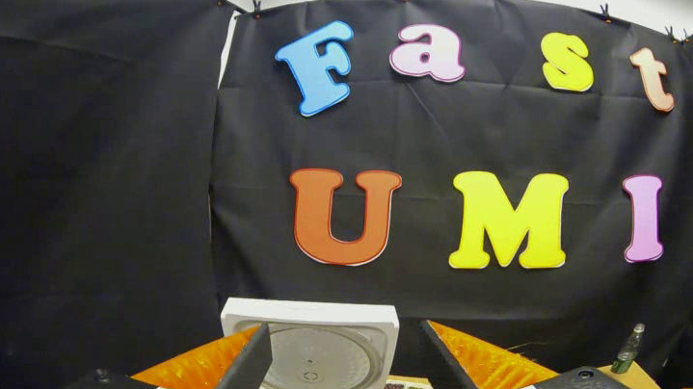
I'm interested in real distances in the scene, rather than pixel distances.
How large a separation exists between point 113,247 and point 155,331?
28.9cm

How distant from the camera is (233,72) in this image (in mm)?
911

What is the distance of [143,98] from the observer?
0.65 meters

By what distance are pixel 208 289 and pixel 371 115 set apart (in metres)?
0.76

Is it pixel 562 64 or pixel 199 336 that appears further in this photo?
pixel 199 336

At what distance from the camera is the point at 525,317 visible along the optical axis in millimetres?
659

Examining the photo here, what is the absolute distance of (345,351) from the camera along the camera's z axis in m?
0.35

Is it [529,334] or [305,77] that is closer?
[529,334]

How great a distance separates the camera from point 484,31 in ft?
2.43

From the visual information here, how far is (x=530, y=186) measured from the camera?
0.70m

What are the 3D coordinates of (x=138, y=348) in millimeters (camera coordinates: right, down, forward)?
(-561, 467, 584)

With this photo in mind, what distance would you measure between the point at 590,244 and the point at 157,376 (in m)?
0.91

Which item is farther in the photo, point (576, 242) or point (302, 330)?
point (576, 242)

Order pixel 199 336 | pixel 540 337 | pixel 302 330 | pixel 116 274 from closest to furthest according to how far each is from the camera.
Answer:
pixel 302 330 < pixel 116 274 < pixel 540 337 < pixel 199 336

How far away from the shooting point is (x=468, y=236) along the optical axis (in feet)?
2.41

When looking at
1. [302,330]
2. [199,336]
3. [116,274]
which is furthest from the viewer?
[199,336]

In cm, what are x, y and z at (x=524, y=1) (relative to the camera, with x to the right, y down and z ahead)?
(58.1, -72.2, 68.9)

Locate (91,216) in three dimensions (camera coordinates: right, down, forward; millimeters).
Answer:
(-599, 59, 535)

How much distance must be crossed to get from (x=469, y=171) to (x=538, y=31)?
1.883ft

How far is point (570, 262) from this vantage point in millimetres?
643

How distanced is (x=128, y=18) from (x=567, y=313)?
1.50m

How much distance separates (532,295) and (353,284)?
1.604 ft

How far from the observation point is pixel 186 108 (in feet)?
2.54
